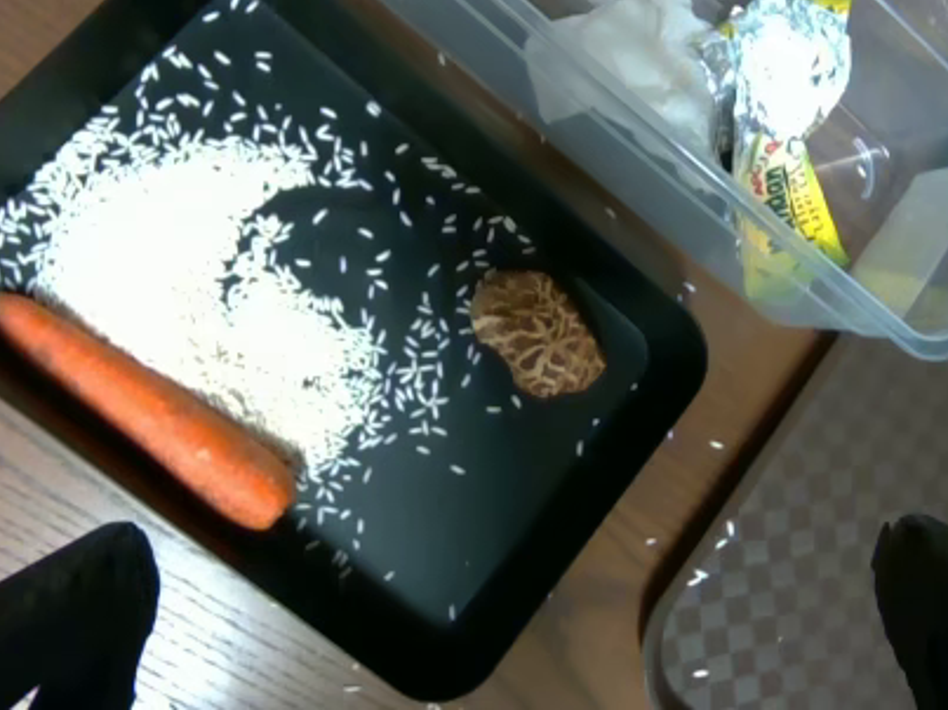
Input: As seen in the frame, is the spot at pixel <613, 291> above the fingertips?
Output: Yes.
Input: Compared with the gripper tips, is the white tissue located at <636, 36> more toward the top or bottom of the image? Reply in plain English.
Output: The white tissue located at <636, 36> is closer to the top edge than the gripper tips.
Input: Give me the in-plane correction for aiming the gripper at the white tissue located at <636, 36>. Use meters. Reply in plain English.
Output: Adjust 0.053 metres to the right and 0.023 metres up.
